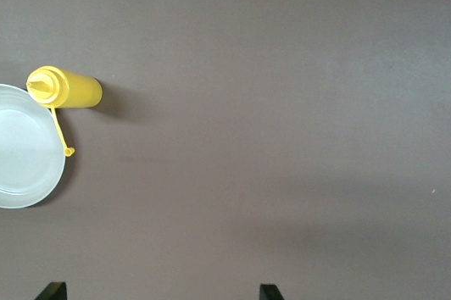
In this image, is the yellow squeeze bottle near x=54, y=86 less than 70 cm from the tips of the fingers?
yes
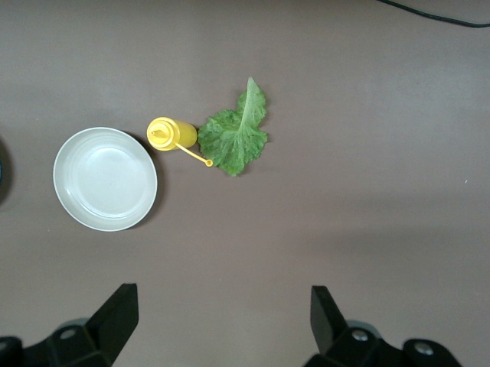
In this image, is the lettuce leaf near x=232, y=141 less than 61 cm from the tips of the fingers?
yes
